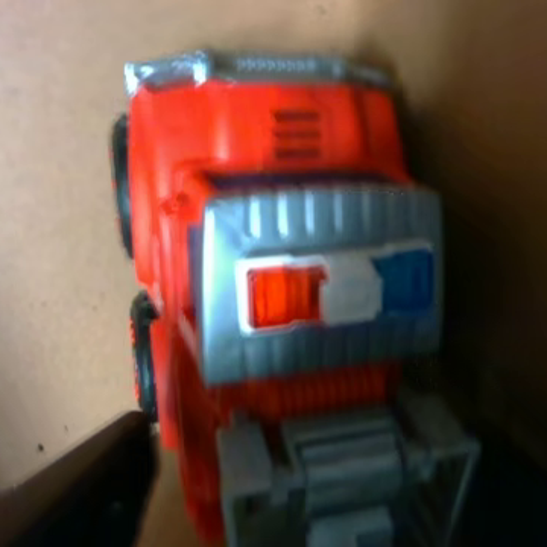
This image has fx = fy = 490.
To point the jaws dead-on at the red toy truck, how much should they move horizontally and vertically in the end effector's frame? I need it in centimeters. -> Go 0.3 centimeters to the left and 4.9 centimeters up.
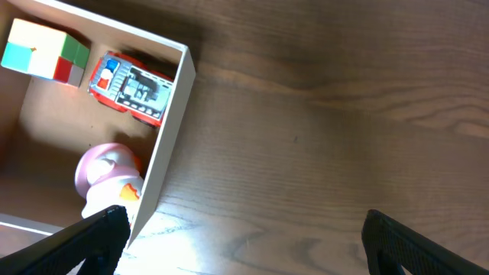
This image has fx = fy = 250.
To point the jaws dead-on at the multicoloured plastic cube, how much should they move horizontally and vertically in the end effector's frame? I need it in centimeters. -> Go 19.7 centimeters to the left and 4.5 centimeters up.
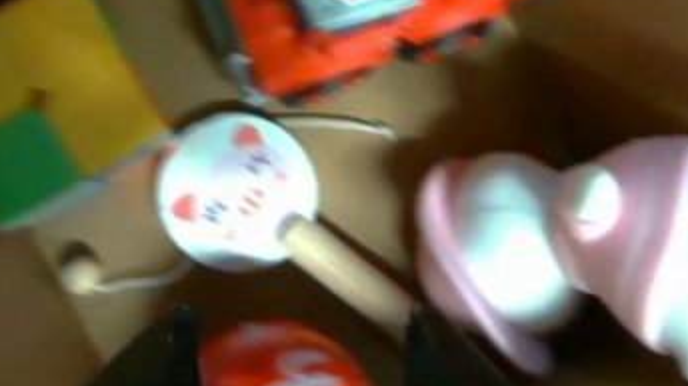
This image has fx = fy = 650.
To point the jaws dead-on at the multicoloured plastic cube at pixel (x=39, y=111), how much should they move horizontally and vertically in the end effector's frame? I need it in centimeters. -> Go 5.8 centimeters to the left and 0.6 centimeters up.
